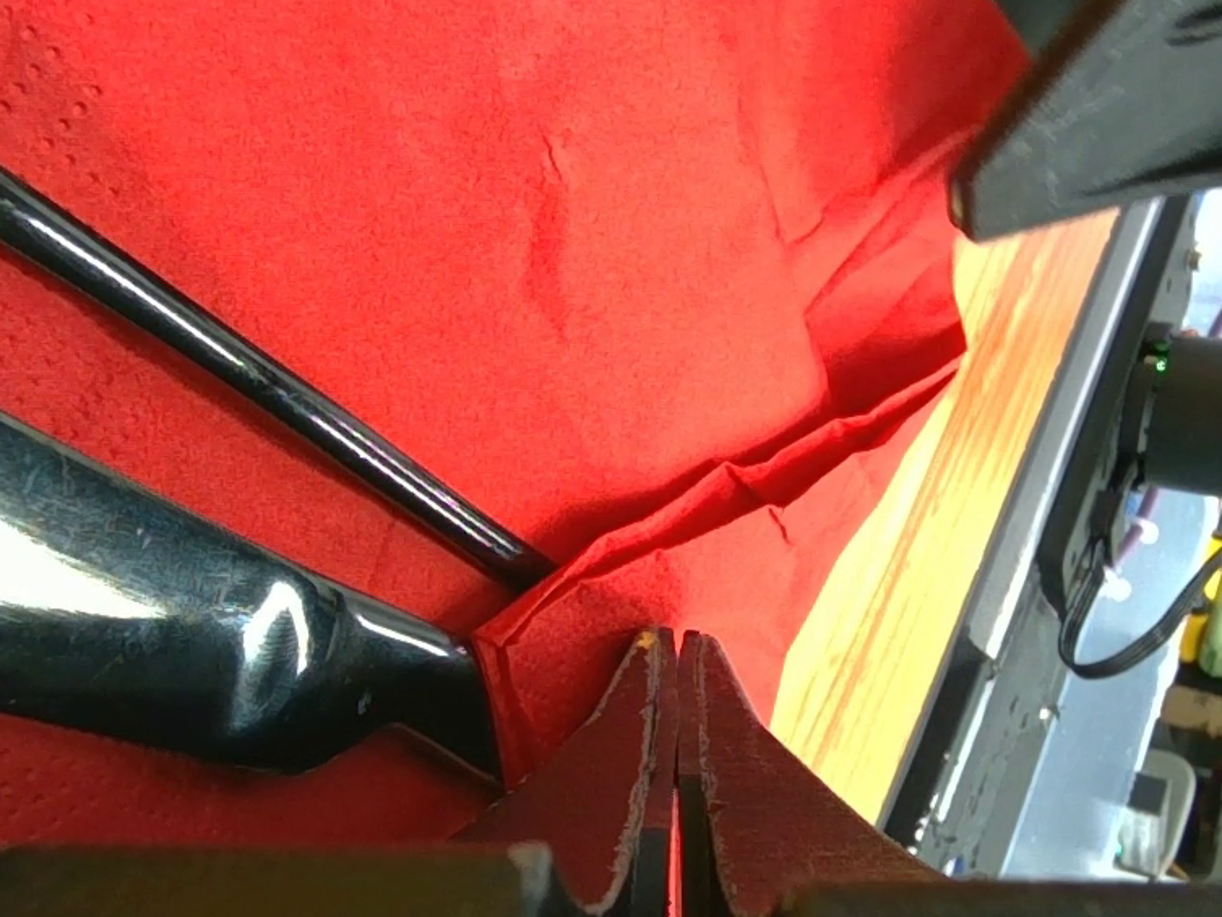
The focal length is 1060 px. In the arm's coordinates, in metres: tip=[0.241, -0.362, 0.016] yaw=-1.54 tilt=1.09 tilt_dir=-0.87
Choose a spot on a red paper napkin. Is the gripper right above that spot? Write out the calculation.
Red paper napkin: pixel (533, 169)
Where the gripper would land: (632, 652)
Offset right in the picture ≈ -0.021 m
Offset up in the picture ≈ 0.066 m
Picture right, in the arm's axes = (cos(yaw), sin(yaw)) = (cos(-1.54), sin(-1.54)) = (0.031, -1.000)
Picture up, in the arm's axes = (-sin(yaw), cos(yaw)) = (1.000, 0.031)
Move = offset right · picture right + offset up · picture up = -0.021 · (0.031, -1.000) + 0.066 · (1.000, 0.031) = (0.065, 0.023) m
Target = tip + move = (0.241, -0.362) + (0.065, 0.023) = (0.306, -0.339) m
Length of the move = √(0.065² + 0.023²) = 0.069 m
Lined up (within 0.02 m)? 0.069 ≥ 0.02, so no
